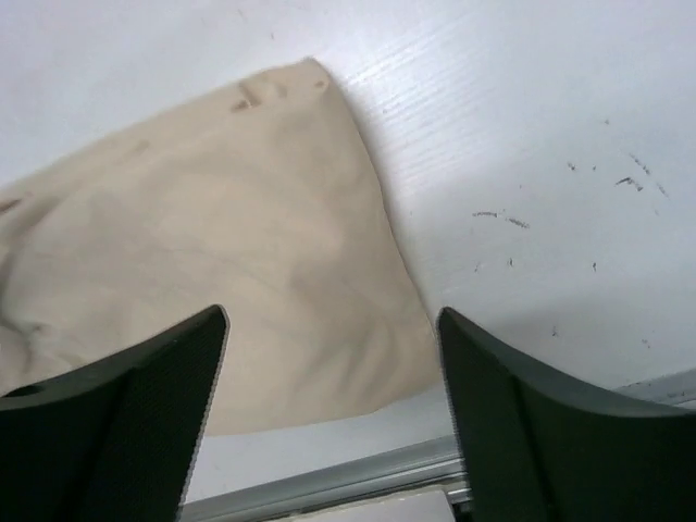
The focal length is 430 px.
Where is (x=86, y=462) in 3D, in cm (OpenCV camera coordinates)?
(-4.4, 3.3, 7.0)

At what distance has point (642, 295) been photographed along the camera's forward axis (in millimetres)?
267

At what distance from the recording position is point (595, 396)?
0.246ft

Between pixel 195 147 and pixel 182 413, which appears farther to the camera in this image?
pixel 195 147

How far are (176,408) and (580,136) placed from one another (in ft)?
0.876

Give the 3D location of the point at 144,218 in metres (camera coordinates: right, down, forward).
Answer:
(-0.125, -0.030, 0.259)

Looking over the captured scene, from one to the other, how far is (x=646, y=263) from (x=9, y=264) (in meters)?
0.417

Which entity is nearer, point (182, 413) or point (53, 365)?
point (182, 413)

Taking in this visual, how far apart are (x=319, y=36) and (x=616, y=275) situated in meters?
0.249

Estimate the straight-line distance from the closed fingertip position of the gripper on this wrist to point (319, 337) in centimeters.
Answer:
11.0

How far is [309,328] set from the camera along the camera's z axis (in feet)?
0.830

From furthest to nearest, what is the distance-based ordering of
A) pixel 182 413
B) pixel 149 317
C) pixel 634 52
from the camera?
pixel 149 317
pixel 634 52
pixel 182 413

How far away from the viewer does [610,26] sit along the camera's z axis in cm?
24.6

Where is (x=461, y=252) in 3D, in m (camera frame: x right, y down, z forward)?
(0.076, -0.010, 0.287)

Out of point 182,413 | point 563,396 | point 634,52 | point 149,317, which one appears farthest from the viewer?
point 149,317

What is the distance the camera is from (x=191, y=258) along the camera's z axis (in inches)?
10.23

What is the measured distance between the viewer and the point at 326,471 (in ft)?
1.112

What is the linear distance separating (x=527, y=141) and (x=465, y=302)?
0.111m

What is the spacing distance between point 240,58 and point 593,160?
9.57 inches

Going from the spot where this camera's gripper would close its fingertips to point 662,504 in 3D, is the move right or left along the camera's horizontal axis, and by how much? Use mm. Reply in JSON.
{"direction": "right", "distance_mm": 42}

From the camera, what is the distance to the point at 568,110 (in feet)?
0.847

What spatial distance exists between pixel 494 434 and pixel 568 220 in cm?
21.7

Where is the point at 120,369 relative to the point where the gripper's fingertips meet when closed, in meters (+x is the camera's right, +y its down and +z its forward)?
(-0.042, 0.005, -0.060)

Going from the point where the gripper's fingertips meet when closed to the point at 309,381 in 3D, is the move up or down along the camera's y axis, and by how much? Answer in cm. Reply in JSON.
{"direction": "down", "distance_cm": 5.3}

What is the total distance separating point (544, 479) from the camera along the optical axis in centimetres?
6.9

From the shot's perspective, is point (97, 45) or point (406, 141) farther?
point (97, 45)

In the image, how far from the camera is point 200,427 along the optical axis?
0.122 metres
